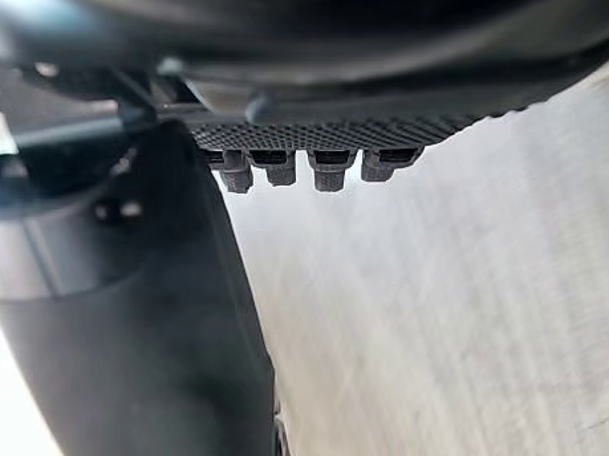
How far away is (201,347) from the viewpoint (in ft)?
0.186

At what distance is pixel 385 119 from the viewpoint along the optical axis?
0.075 meters

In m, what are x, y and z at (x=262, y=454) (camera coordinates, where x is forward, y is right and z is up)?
(0.066, -0.007, -0.039)

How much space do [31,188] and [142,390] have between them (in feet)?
0.097

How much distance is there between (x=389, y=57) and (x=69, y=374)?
6.2 centimetres

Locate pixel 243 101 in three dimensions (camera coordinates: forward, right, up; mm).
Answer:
(64, -10, 19)

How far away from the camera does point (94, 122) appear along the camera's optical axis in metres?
0.055

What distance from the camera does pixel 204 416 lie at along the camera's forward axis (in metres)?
0.058

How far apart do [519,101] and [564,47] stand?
13mm

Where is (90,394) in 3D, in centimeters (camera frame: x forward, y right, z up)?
(5.4, -3.0, -2.3)

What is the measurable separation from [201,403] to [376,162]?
0.098m

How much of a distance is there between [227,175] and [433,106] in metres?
0.068

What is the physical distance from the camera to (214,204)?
63mm

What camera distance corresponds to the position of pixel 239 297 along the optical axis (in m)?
0.063

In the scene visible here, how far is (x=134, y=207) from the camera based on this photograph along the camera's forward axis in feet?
0.166

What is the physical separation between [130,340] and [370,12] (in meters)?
0.050

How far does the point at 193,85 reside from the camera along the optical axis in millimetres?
61

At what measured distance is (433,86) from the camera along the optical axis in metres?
0.063
